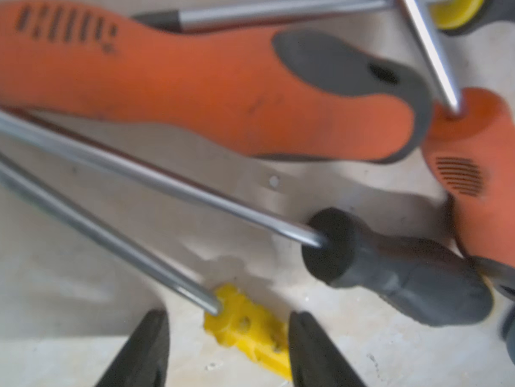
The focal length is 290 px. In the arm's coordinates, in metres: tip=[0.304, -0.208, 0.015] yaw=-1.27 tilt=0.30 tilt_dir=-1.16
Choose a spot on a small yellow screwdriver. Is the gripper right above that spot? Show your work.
Small yellow screwdriver: at (247, 329)
Going straight down, the gripper lands at: (218, 318)
Offset right in the picture ≈ 0.008 m
Offset up in the picture ≈ 0.001 m
Picture right, in the arm's axes = (cos(yaw), sin(yaw)) = (cos(-1.27), sin(-1.27)) = (0.296, -0.955)
Picture up, in the arm's axes = (-sin(yaw), cos(yaw)) = (0.955, 0.296)
Move = offset right × picture right + offset up × picture up = 0.008 × (0.296, -0.955) + 0.001 × (0.955, 0.296) = (0.003, -0.007) m
New position = tip + move = (0.304, -0.208) + (0.003, -0.007) = (0.307, -0.215) m
Length of the move = √(0.003² + (-0.007)²) = 0.008 m
Lined up (within 0.02 m)? 0.008 < 0.02, so yes
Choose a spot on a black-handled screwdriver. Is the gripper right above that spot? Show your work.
Black-handled screwdriver: at (398, 276)
Going straight down, the gripper lands at: (218, 318)
Offset right in the picture ≈ 0.051 m
Offset up in the picture ≈ 0.019 m
Picture right, in the arm's axes = (cos(yaw), sin(yaw)) = (cos(-1.27), sin(-1.27)) = (0.296, -0.955)
Picture up, in the arm's axes = (-sin(yaw), cos(yaw)) = (0.955, 0.296)
Move = offset right × picture right + offset up × picture up = 0.051 × (0.296, -0.955) + 0.019 × (0.955, 0.296) = (0.033, -0.043) m
New position = tip + move = (0.304, -0.208) + (0.033, -0.043) = (0.337, -0.251) m
Length of the move = √(0.033² + (-0.043)²) = 0.054 m
Lined up (within 0.02 m)? 0.054 ≥ 0.02, so no
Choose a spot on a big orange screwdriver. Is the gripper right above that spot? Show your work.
Big orange screwdriver: at (199, 81)
Going straight down, the gripper lands at: (218, 318)
Offset right in the picture ≈ -0.008 m
Offset up in the picture ≈ 0.076 m
Picture right, in the arm's axes = (cos(yaw), sin(yaw)) = (cos(-1.27), sin(-1.27)) = (0.296, -0.955)
Picture up, in the arm's axes = (-sin(yaw), cos(yaw)) = (0.955, 0.296)
Move = offset right × picture right + offset up × picture up = -0.008 × (0.296, -0.955) + 0.076 × (0.955, 0.296) = (0.070, 0.030) m
New position = tip + move = (0.304, -0.208) + (0.070, 0.030) = (0.374, -0.178) m
Length of the move = √(0.070² + 0.030²) = 0.076 m
Lined up (within 0.02 m)? 0.076 ≥ 0.02, so no
